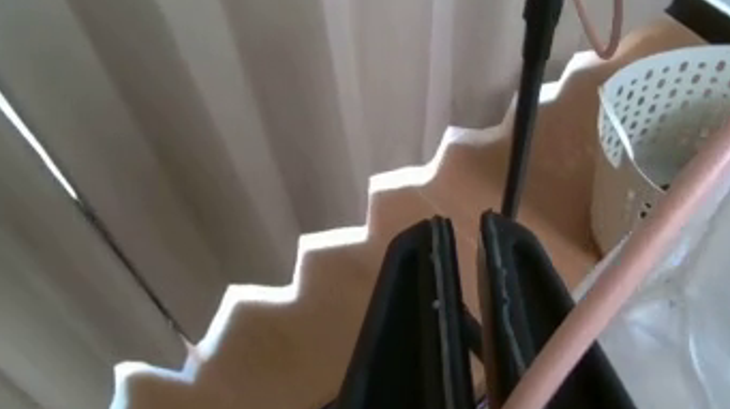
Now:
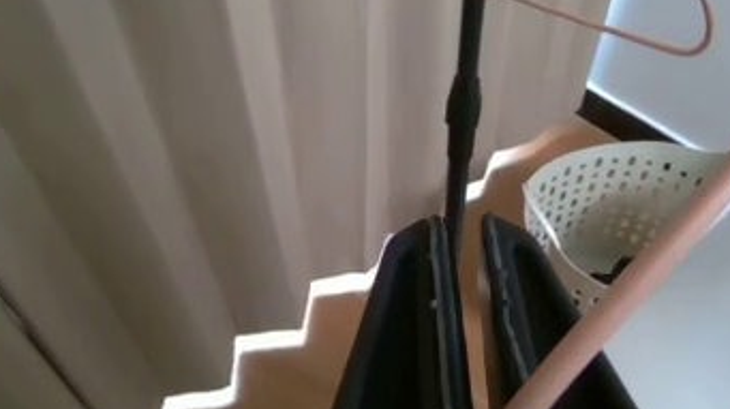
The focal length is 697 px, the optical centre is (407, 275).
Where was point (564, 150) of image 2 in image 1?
[648, 52]
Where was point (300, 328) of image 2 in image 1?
[362, 224]
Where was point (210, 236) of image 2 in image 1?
[272, 126]
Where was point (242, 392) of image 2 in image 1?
[304, 289]
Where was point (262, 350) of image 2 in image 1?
[324, 248]
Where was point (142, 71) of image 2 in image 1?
out of view
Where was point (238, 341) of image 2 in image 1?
[302, 240]
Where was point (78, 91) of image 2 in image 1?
out of view
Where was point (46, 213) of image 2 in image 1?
[109, 94]
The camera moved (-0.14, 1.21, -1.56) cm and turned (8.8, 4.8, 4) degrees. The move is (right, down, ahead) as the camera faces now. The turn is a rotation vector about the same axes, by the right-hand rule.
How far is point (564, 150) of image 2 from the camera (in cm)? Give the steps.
Same point in image 1: (648, 52)
Lens distortion: small
With the camera's turn undone = (648, 52) rotated by (-8.8, -4.8, -4) degrees = (565, 156)
Parallax in y = 156 − 150 = 6 px, too small to triangulate
Estimated depth ≈ 170.4 cm
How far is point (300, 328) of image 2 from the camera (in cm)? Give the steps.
Same point in image 1: (362, 224)
Lens distortion: small
With the camera's turn undone = (362, 224) rotated by (-8.8, -4.8, -4) degrees = (303, 337)
Parallax in y = 337 − 328 = 9 px, too small to triangulate
Estimated depth ≈ 142.9 cm
